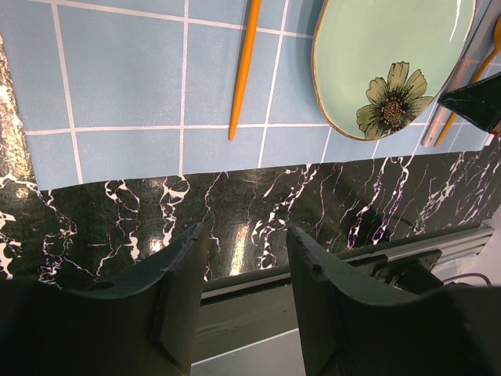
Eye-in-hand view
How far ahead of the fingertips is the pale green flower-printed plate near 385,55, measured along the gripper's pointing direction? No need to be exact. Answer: Roughly 22cm
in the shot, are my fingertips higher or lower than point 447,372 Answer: Higher
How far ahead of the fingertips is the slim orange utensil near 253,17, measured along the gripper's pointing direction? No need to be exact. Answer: Roughly 17cm
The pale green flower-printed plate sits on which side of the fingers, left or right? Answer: Right
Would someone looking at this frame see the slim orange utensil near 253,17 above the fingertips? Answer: Yes
